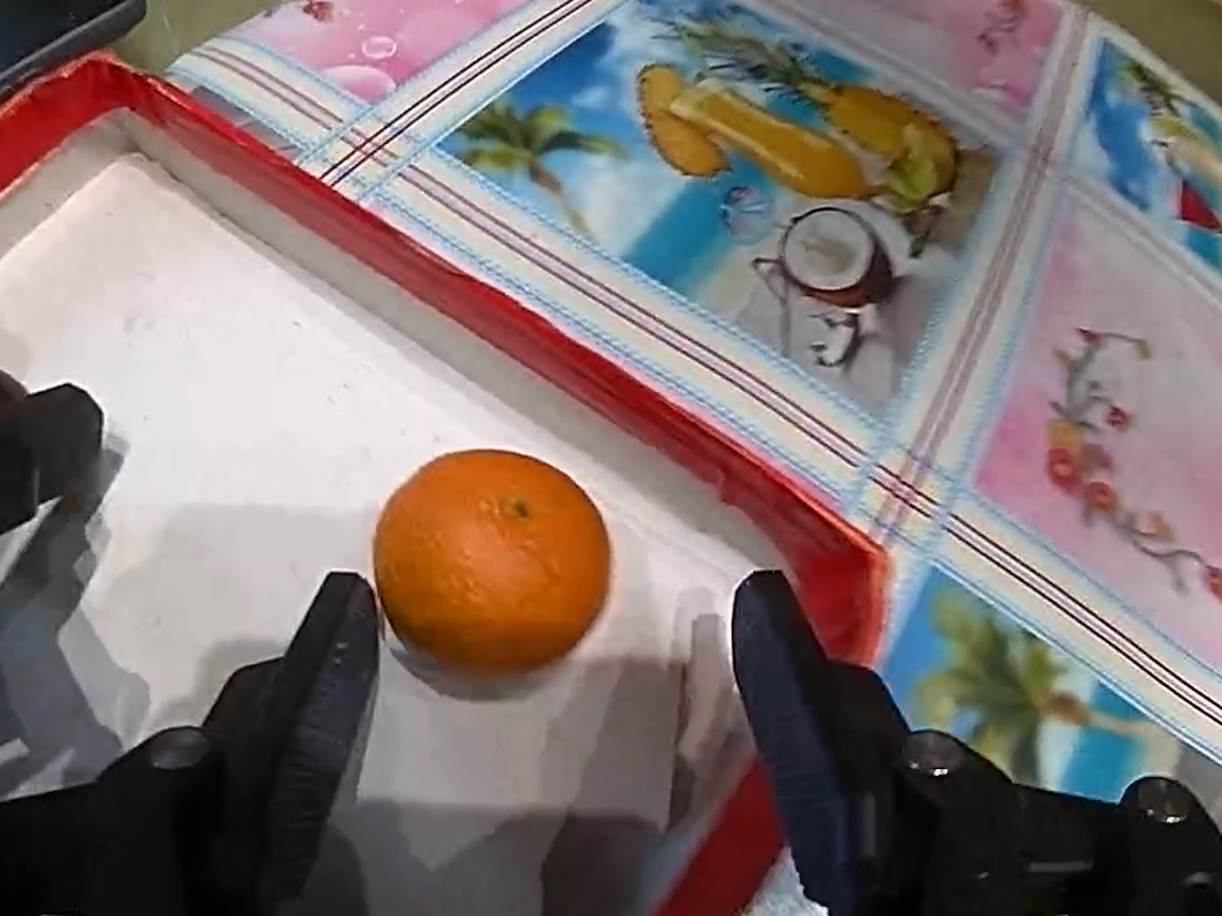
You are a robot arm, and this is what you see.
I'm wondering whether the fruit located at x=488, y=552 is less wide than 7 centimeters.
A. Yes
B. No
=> A.
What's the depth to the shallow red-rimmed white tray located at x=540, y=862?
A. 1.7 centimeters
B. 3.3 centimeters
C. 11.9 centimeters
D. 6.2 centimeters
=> C.
